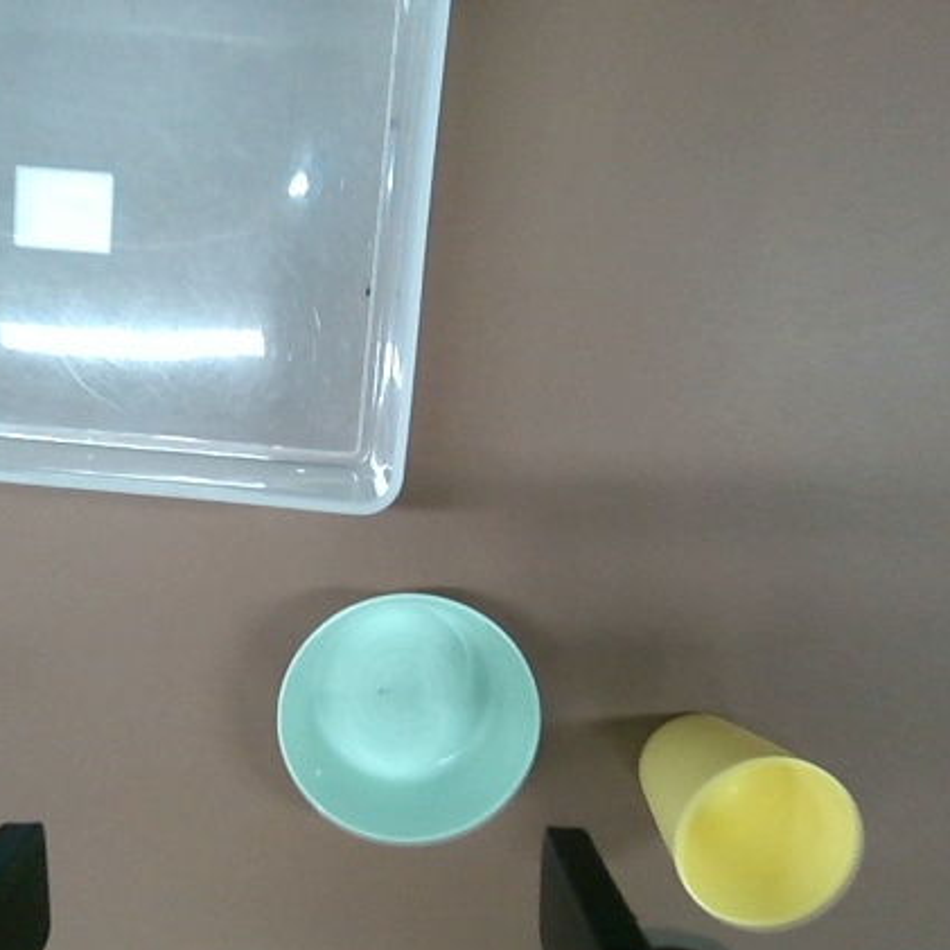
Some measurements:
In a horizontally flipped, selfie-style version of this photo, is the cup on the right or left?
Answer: Left
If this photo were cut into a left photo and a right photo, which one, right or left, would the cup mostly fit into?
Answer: Right
